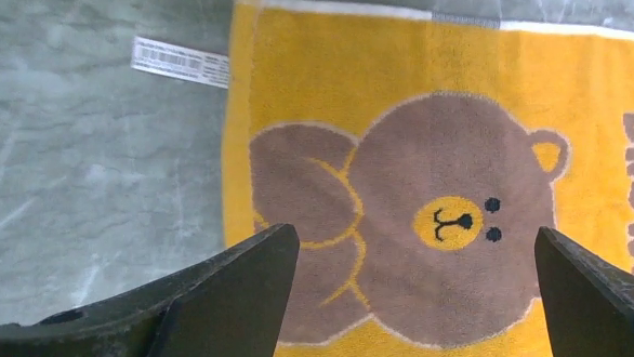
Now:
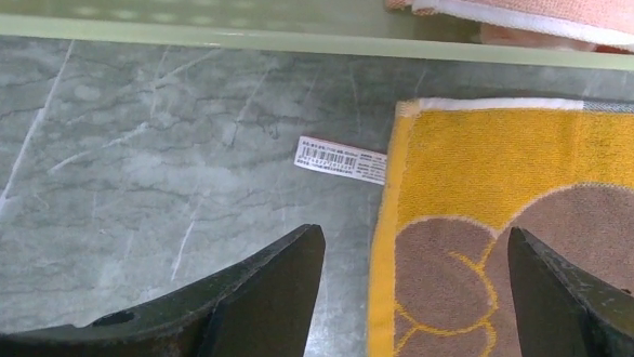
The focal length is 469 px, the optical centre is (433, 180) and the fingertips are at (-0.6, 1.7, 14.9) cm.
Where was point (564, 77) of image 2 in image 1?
out of view
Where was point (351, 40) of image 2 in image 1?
out of view
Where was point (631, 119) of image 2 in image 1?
[479, 31]
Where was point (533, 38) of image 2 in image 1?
out of view
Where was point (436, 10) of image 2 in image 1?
out of view
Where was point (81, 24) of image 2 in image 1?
out of view
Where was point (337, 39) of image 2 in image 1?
out of view
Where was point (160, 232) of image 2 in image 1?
out of view
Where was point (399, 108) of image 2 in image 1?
[238, 2]
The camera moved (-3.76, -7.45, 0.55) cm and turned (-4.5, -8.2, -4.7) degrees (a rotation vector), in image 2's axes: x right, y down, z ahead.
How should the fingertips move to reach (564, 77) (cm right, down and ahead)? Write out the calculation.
In image 1: out of view, so can't triangulate
Depth ≈ 25.8 cm
Right of the camera = (x - centre x) × depth / focal length = (564 - 433) × 25.8 / 469 = 7.2 cm
Down from the camera = (y - centre y) × depth / focal length = (77 - 180) × 25.8 / 469 = -5.7 cm
Offset = (right, down, depth) - fingertips = (7.2, -5.7, 25.8) - (-0.6, 1.7, 14.9) = (7.8, -7.4, 10.9) cm
Would closing now pinch that exact spot? no
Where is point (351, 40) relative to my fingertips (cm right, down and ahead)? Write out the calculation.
In image 1: out of view, so can't triangulate
Depth ≈ 15.1 cm
Right of the camera = (x - centre x) × depth / focal length = (351 - 433) × 15.1 / 469 = -2.6 cm
Down from the camera = (y - centre y) × depth / focal length = (40 - 180) × 15.1 / 469 = -4.5 cm
Offset = (right, down, depth) - fingertips = (-2.6, -4.5, 15.1) - (-0.6, 1.7, 14.9) = (-2.0, -6.2, 0.2) cm
Would closing now pinch that exact spot? no
